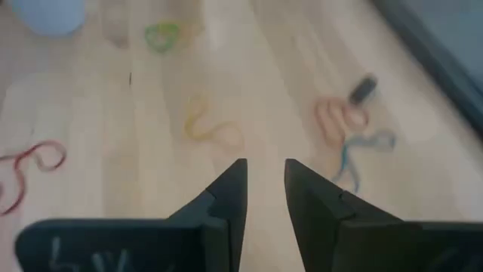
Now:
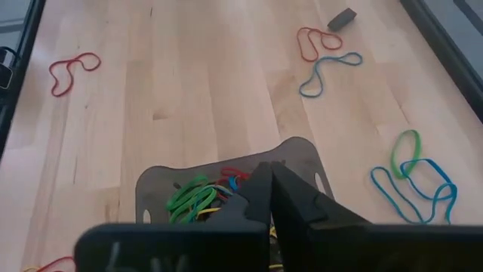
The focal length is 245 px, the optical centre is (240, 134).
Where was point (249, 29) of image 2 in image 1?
[257, 101]
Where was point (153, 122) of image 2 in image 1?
hidden
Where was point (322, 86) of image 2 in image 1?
[357, 181]
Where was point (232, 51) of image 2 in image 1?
[241, 133]
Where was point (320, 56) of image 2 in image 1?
[346, 136]
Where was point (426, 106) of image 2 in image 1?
[478, 199]
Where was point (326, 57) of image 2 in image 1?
[354, 138]
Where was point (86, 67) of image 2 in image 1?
[44, 165]
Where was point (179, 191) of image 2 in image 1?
out of view
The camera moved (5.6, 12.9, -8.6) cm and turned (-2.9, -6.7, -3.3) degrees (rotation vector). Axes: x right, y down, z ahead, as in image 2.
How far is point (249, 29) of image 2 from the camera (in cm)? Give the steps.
Same point in image 1: (257, 101)
Lens distortion: small
Corrected for the turn = (257, 101) rotated by (2.9, 6.7, 3.3) degrees = (289, 90)
Disparity in y = 90 - 29 = 61 px
Pixels from centre = 90 - 134 = -44 px
Depth = (focal length * move down - pixels from centre * move ahead) / disparity = (245 * 12.9 - (-44) * (-8.6)) / 61 = (3160.5 - 378.4) / 61 = 2782.1 / 61 = 45.6 cm
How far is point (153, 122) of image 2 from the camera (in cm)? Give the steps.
Same point in image 1: hidden, so can't triangulate
Depth by eye: about 37.5 cm
